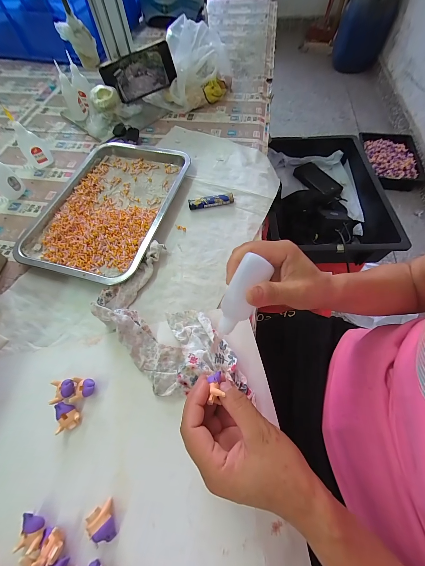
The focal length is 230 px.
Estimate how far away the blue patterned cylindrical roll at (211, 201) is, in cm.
41.5
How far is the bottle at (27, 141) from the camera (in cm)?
45.5
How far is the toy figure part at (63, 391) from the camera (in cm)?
27.5
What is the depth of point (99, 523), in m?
0.21
